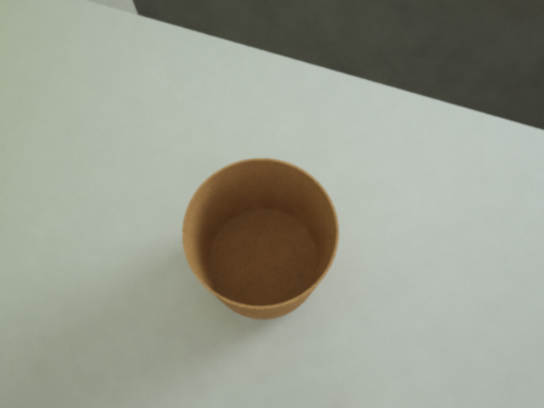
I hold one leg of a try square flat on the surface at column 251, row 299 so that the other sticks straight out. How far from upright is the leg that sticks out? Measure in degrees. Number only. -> 0
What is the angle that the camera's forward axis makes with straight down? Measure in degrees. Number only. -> 20
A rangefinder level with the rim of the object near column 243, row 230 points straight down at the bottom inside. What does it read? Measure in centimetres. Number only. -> 12.3
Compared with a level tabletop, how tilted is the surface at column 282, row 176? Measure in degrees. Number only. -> 90
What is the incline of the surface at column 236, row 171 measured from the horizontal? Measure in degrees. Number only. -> 90
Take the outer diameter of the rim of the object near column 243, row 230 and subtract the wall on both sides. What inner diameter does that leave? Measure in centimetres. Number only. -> 12.3
